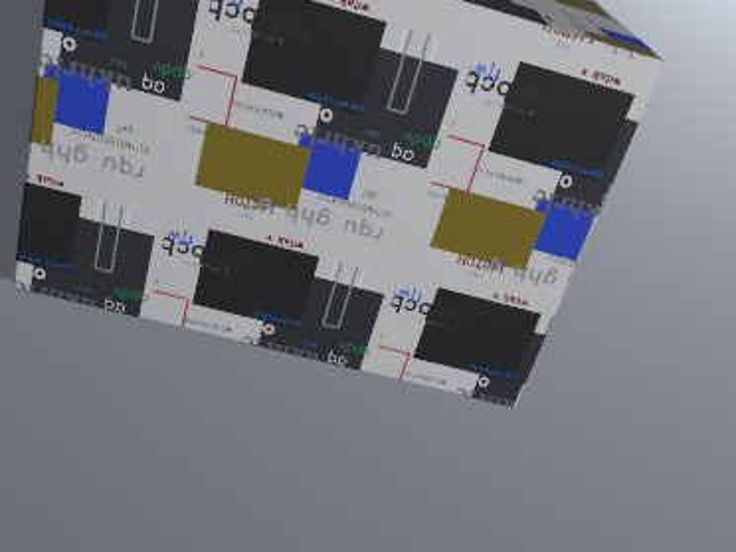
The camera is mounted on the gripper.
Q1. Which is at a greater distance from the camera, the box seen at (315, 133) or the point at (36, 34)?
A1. point at (36, 34)

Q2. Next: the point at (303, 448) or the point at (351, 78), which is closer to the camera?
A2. point at (351, 78)

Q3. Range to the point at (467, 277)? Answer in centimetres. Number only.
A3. 24.8

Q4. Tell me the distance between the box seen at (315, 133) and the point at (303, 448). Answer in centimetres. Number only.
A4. 17.5

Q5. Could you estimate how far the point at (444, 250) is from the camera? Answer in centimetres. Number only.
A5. 24.5

